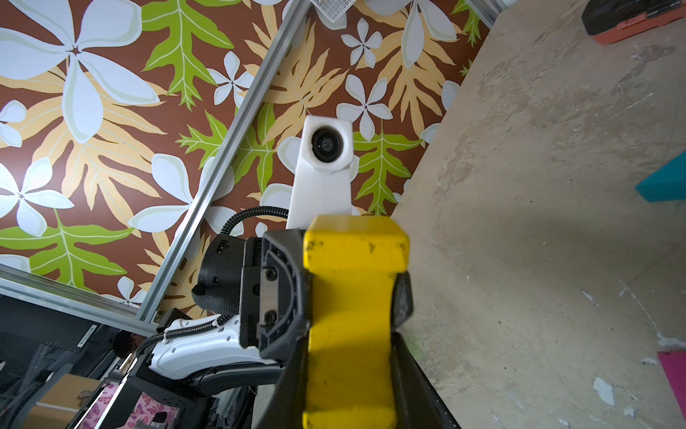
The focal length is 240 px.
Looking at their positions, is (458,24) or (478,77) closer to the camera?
(478,77)

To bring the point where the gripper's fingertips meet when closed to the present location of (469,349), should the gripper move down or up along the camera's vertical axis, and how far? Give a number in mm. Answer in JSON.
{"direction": "down", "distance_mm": 112}

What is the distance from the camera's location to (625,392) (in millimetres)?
190

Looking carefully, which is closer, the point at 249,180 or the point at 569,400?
the point at 569,400

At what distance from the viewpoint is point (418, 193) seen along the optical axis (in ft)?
1.83

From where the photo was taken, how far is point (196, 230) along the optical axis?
54.3cm

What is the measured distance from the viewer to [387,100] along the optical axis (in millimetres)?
613

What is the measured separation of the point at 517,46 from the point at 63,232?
3.204ft

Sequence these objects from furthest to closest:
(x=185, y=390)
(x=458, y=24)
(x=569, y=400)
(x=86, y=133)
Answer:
1. (x=458, y=24)
2. (x=86, y=133)
3. (x=185, y=390)
4. (x=569, y=400)

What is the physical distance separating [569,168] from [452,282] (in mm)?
202

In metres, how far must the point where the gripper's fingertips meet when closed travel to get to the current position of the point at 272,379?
0.30

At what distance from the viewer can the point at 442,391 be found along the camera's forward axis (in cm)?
31.7

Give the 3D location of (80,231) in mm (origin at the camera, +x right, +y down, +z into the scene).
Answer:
(-535, 35, 493)

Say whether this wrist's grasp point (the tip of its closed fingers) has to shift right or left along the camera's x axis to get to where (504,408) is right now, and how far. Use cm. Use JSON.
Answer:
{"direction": "right", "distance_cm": 17.1}

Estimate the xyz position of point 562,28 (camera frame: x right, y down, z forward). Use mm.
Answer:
(365, -287, 401)

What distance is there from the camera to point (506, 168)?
0.38 meters

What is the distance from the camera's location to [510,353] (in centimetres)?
26.9

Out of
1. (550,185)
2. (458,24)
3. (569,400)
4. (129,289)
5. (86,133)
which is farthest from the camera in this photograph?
(458,24)

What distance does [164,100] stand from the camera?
485 mm

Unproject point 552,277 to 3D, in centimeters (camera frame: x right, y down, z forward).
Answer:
(23.1, 6.6, 26.6)

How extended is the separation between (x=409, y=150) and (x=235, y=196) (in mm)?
455

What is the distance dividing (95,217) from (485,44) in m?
0.94

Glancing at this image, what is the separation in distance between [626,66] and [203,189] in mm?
677

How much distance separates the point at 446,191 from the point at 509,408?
32.3 cm

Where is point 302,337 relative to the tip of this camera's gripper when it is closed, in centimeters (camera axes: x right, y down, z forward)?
(-1.3, -0.9, -0.8)

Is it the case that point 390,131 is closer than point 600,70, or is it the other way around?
point 600,70

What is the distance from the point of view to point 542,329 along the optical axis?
0.829ft
